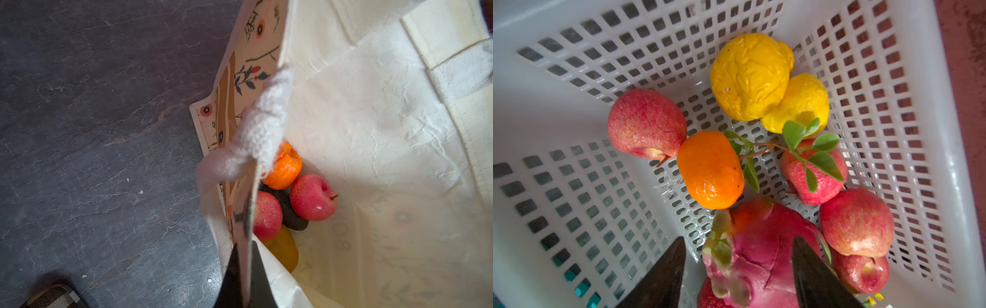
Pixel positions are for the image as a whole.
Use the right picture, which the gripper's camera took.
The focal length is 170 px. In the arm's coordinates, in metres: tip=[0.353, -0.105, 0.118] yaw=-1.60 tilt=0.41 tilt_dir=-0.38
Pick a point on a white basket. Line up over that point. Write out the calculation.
White basket: pixel (560, 112)
Spot straight below the gripper: (726, 209)
Offset right in the image ~ -0.111 m
Offset up in the image ~ 0.072 m
Image right, in the arm's axes = (cos(yaw), sin(yaw)) = (cos(-1.60), sin(-1.60)) = (-0.029, -1.000)
Image up, in the arm's axes = (-sin(yaw), cos(yaw)) = (1.000, -0.029)
Move = offset right * image right + offset up * image up = -0.111 * (-0.029, -1.000) + 0.072 * (1.000, -0.029) = (0.075, 0.109) m
Goal = tip + move = (0.353, -0.105) + (0.075, 0.109) = (0.428, 0.004) m
Length of the move = sqrt(0.075**2 + 0.109**2) = 0.132 m
Lined up already (within 0.02 m)? 0.132 >= 0.02, so no
